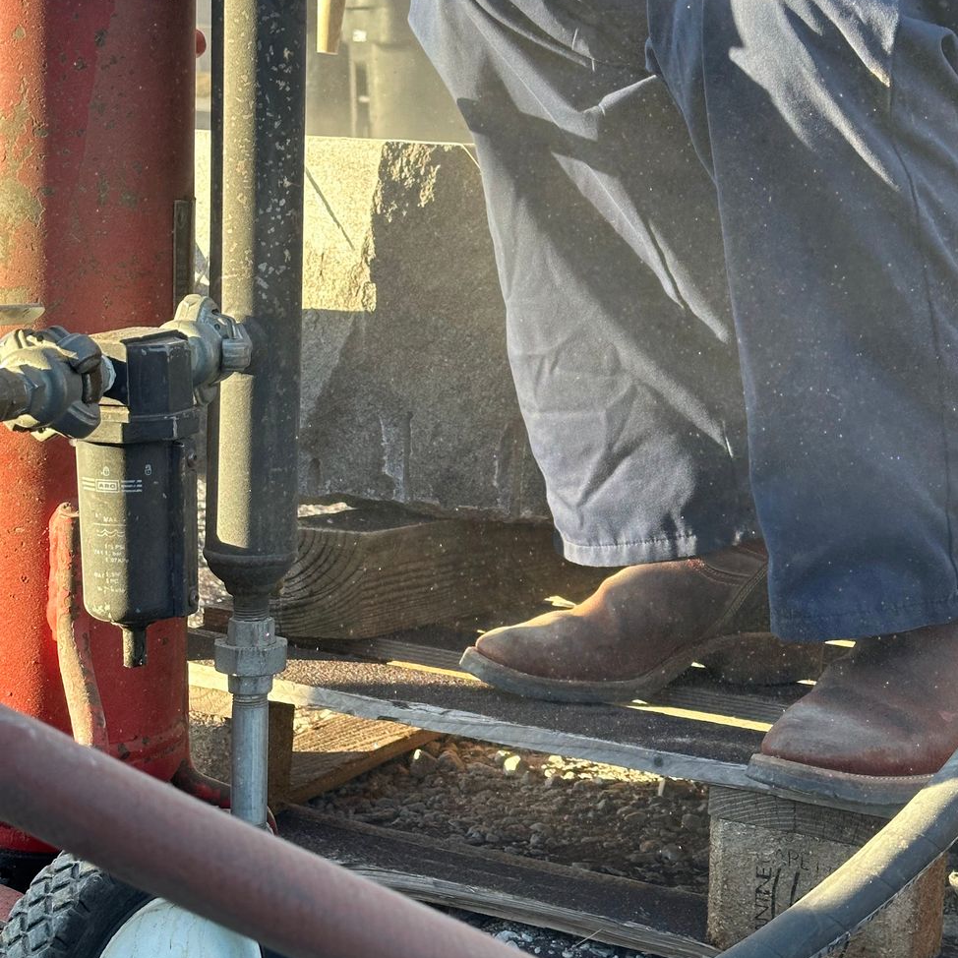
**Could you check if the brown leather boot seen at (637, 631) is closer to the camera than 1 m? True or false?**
false

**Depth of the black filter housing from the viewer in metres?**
about 1.27 m

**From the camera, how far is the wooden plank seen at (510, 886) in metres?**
about 1.59 m

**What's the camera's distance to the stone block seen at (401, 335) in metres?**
about 1.81 m

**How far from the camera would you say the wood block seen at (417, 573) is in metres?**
about 1.79 m

